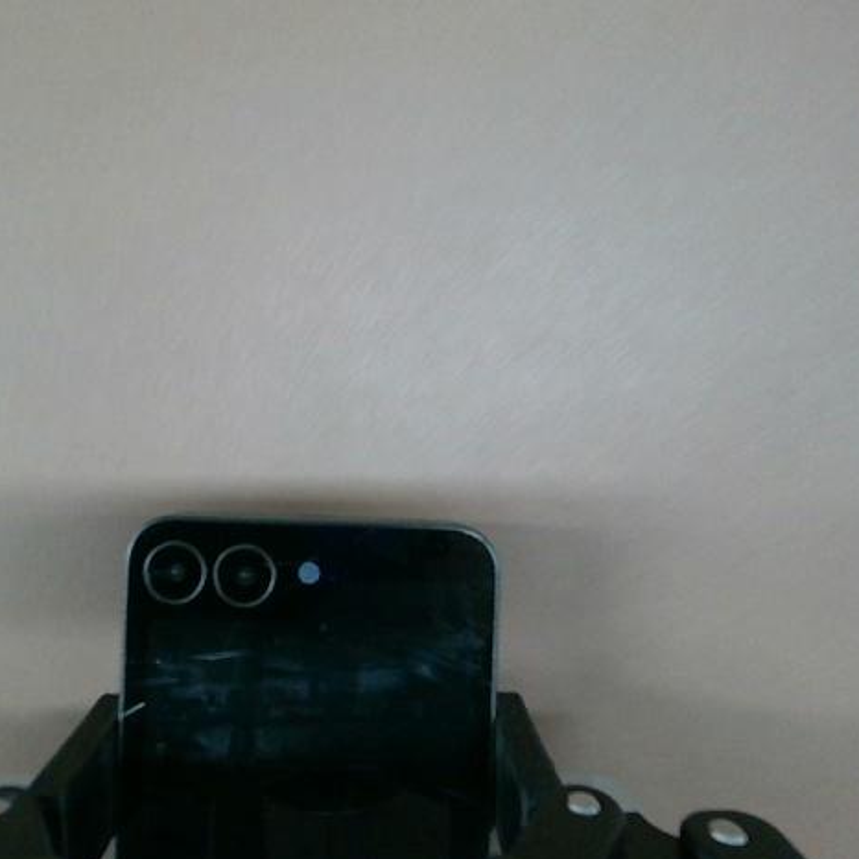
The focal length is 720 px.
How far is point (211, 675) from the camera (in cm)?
13.9
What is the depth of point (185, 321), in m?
0.17
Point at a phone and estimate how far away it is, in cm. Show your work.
Pixel: (308, 695)
Opposite edges: (122, 699), (493, 708)
Size in the image = sqrt((493 - 122)^2 + (708 - 699)^2) = 371 px
True size: about 7.2 cm
Depth = focal length * true size / size in the image = 720 * 7.2 / 371 = 14.0 cm
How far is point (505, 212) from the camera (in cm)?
16.2
